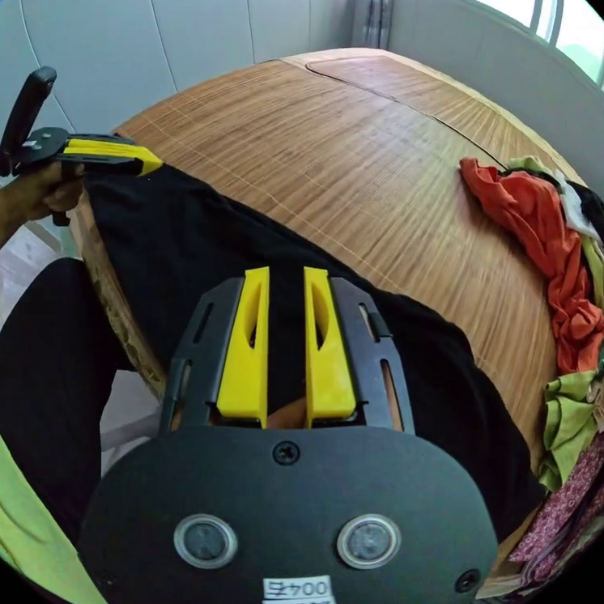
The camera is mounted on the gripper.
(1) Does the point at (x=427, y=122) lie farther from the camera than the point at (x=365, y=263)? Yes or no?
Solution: Yes
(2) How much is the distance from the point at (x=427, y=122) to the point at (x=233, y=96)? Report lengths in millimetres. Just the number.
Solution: 739
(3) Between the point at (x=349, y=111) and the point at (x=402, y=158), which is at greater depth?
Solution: point at (x=349, y=111)
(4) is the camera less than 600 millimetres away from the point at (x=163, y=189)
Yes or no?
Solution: Yes
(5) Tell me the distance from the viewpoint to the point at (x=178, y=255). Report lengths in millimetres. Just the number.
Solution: 358
